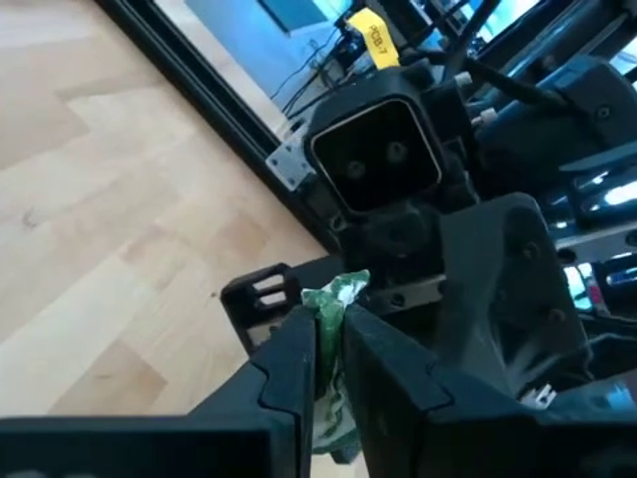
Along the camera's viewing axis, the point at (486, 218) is 14 cm out.
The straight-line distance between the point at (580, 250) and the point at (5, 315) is 29 cm.
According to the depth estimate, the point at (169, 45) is 50 cm from the camera.
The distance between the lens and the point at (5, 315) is 24 cm.
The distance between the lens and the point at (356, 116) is 16 cm.
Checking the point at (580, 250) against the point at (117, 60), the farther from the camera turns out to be the point at (117, 60).
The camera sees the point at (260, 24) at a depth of 314 cm.
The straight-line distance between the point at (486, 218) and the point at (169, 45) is 48 cm.
